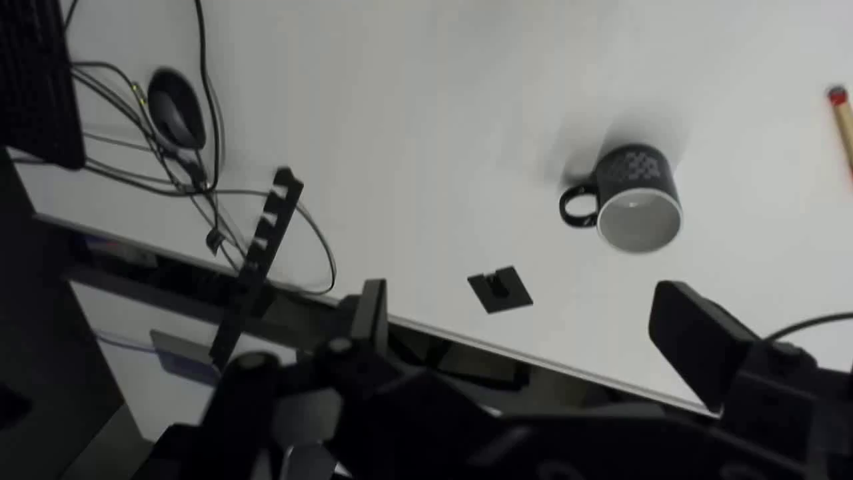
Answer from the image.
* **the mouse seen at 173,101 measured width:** 68 millimetres
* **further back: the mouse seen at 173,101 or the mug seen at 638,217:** the mouse
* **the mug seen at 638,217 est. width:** 98 millimetres
